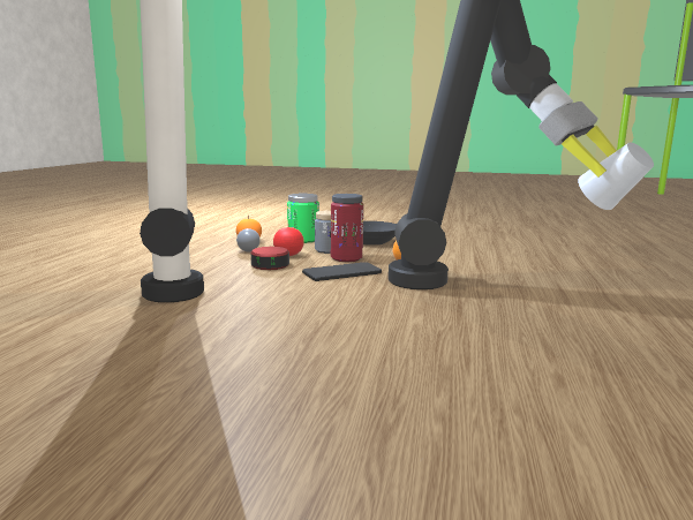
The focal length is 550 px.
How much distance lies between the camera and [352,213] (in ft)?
4.015

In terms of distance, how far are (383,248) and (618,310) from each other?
59.6cm

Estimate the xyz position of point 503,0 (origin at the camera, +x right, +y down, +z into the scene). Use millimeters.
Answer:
(280, -463, 976)

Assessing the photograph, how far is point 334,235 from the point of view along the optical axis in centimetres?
124.7

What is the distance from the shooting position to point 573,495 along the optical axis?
0.479 meters

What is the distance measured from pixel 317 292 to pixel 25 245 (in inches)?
33.14

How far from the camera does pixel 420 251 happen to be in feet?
3.429

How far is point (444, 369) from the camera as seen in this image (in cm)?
71.9

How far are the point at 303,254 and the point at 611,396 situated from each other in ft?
2.665

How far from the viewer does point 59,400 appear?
62.7 cm

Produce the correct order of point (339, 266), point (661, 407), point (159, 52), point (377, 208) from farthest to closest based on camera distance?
point (377, 208), point (339, 266), point (159, 52), point (661, 407)

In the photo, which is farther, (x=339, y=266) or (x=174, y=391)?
(x=339, y=266)

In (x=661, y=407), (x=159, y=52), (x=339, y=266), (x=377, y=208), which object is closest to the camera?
(x=661, y=407)

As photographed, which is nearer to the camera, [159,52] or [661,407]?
[661,407]

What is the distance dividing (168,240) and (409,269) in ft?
1.486

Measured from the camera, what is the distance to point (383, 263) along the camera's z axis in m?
1.249

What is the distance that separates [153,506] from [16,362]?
38.9 cm

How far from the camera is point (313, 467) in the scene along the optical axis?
513 mm

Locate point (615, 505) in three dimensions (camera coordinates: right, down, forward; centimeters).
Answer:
(23.0, 21.0, 46.7)

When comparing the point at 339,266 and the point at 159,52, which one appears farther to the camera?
the point at 339,266

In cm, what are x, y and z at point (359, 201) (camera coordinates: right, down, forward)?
(2.9, -13.3, 123.0)

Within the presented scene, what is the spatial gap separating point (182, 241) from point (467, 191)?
5.980 feet

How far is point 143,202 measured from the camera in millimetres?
2105
